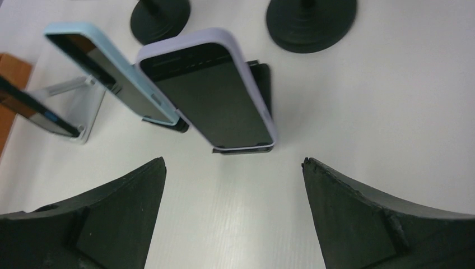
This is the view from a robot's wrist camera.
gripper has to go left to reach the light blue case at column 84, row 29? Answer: yes
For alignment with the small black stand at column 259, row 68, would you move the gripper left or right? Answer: right
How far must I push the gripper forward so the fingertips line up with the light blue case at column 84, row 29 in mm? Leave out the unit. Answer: 107
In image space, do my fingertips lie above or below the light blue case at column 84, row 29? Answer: below
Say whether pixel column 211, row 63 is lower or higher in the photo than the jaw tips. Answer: higher
